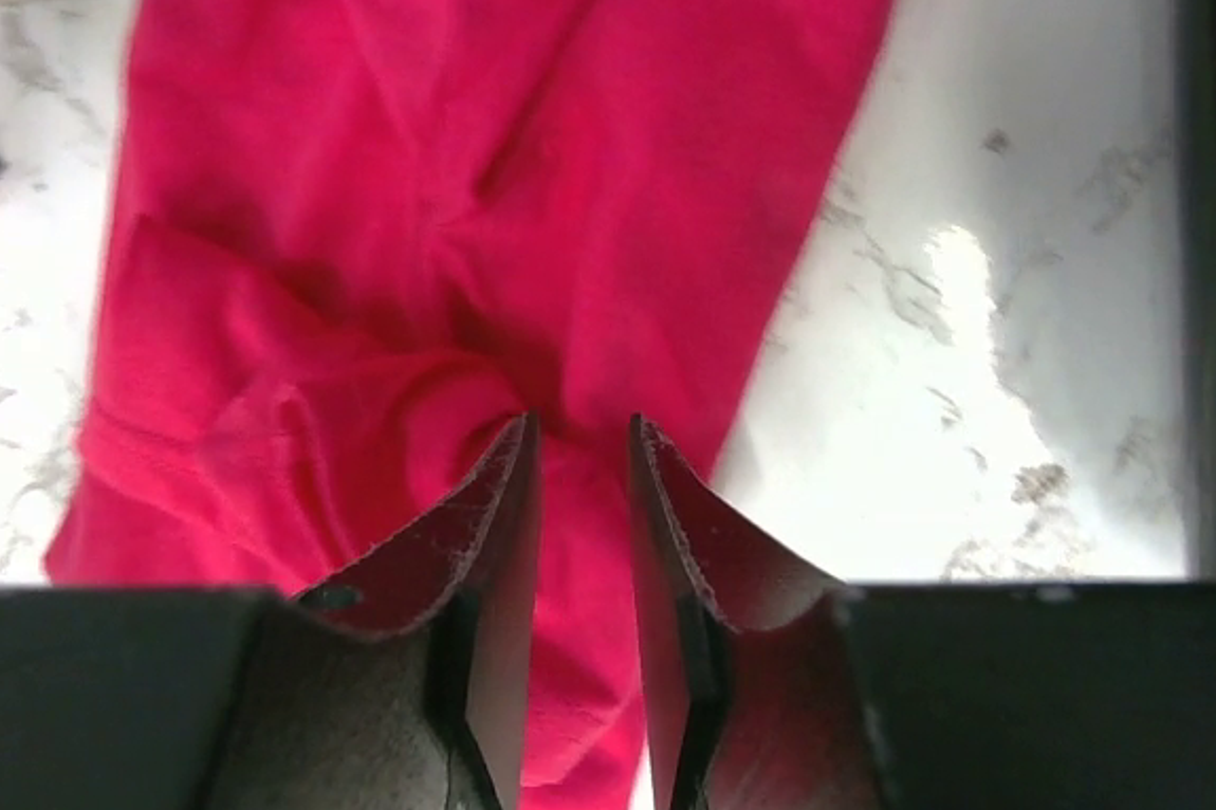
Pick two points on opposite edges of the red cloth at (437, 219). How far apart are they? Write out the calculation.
Actual size ≈ 17.7 cm
Edge pixels: (127, 114), (762, 329)
Size in the image = √((762 − 127)² + (329 − 114)²) = 670 px
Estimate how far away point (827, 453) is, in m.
0.210
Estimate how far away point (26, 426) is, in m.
0.273
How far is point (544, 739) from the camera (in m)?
0.183
